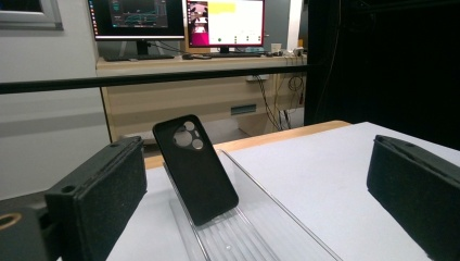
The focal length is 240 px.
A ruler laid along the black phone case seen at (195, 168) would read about 16.4 centimeters.
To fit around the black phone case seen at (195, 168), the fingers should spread 7.7 centimeters.
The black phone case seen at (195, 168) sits 35.8 centimeters from the camera.
